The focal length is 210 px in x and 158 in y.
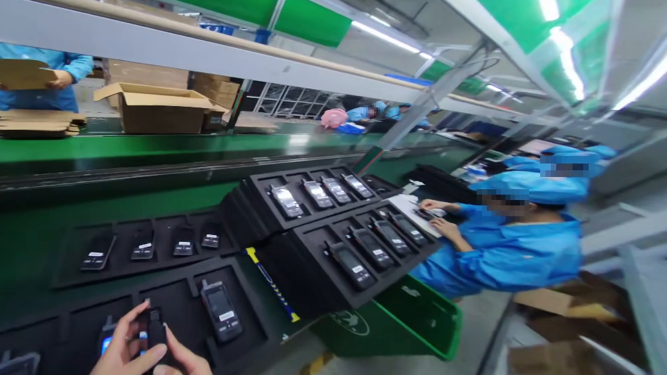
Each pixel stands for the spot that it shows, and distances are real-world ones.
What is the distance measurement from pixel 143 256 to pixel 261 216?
0.361m

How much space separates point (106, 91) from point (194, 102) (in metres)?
0.529

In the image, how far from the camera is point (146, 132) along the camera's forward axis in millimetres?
923

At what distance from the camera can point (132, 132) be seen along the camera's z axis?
34.62 inches

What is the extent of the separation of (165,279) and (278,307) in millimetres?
339

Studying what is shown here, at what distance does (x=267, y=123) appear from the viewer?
1686 millimetres

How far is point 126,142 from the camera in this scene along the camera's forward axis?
89.3cm

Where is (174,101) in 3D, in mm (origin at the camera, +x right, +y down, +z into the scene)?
(-755, -602, 866)

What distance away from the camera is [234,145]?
161.9 cm

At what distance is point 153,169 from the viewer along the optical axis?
2.500 ft

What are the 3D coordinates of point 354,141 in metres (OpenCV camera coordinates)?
(0.272, -0.806, 3.281)

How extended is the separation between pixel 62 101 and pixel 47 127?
0.349m

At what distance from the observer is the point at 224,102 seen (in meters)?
3.131

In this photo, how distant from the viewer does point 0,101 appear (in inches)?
17.70

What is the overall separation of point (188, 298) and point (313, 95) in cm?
538.8

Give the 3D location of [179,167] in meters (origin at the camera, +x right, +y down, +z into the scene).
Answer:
(-0.698, -0.113, 0.877)

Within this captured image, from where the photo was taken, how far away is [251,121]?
1589 millimetres
